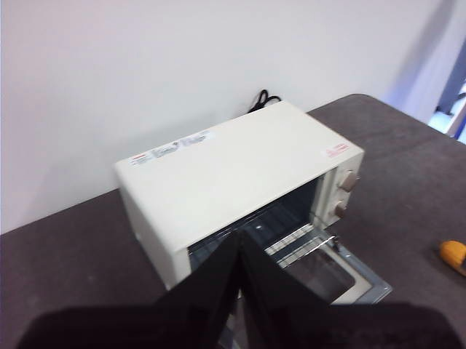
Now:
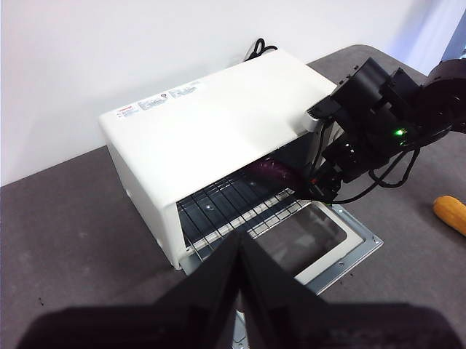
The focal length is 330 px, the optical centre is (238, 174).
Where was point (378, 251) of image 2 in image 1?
[387, 296]
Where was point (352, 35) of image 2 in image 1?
[352, 85]
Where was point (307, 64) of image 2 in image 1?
[308, 112]
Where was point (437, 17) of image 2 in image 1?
[433, 67]
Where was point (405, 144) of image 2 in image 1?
moved
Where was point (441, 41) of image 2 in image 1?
[438, 89]
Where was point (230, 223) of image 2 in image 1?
hidden
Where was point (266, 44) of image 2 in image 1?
[270, 95]
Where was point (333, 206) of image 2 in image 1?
[340, 250]
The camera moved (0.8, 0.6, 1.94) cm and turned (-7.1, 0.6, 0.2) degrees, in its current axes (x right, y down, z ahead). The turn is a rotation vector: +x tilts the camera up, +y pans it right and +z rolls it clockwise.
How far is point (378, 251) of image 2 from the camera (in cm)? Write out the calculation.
In image 1: (387, 296)
Lens distortion: small
With the camera's turn undone = (387, 296) rotated by (7.1, -0.6, -0.2) degrees = (378, 250)
Parallax in y = 250 - 251 = -1 px, too small to triangulate
Depth by eye ≈ 58.1 cm
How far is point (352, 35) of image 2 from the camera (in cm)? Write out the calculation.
In image 1: (352, 85)
Lens distortion: small
With the camera's turn undone = (352, 85) rotated by (7.1, -0.6, -0.2) degrees = (353, 39)
Parallax in y = 39 - 35 = 4 px, too small to triangulate
Depth by eye ≈ 102.1 cm
